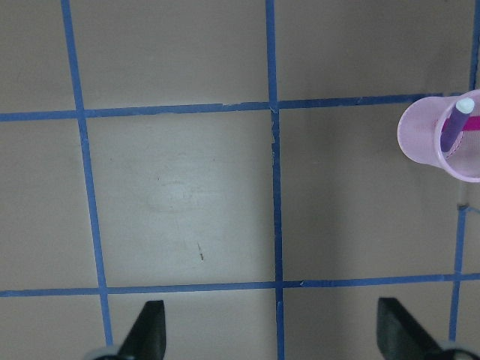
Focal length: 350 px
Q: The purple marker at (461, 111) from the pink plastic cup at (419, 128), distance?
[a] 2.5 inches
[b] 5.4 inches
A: [a]
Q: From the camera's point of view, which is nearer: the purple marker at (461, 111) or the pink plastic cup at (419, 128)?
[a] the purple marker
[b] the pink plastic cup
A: [a]
